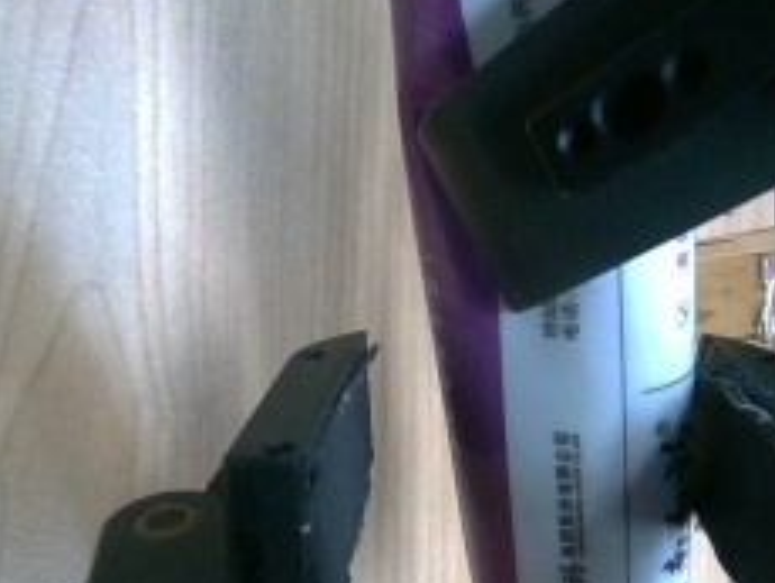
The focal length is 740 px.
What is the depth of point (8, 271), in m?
0.113
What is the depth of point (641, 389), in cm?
8.3
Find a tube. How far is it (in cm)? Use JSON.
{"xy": [564, 375], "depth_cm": 8.3}
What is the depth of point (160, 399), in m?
0.134
